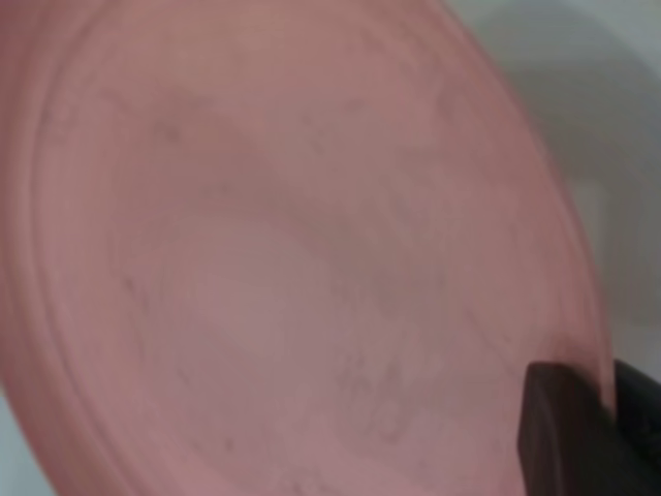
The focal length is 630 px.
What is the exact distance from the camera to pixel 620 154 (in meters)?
0.15

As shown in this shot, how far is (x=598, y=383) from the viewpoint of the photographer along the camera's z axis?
125 millimetres

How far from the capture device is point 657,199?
0.14 meters

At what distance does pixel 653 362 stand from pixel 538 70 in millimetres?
78

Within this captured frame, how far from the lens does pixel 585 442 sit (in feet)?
0.31

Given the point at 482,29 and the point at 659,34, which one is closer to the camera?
the point at 659,34

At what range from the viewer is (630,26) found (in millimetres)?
149

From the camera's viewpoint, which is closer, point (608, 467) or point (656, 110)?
point (608, 467)

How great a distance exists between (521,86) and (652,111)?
3.5 centimetres

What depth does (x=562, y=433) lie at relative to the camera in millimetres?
97

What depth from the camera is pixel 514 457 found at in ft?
0.48

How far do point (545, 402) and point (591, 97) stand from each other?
8.5 cm

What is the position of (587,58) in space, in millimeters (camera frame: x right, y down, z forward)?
(65, -48, 157)

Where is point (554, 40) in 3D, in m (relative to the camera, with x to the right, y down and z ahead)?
(0.059, -0.055, 0.163)

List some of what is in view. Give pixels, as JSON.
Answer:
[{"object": "plate", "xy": [290, 257]}]

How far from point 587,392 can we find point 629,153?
0.07 metres

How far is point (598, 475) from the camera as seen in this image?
8.6cm

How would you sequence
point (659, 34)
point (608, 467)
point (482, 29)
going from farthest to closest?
point (482, 29) > point (659, 34) > point (608, 467)
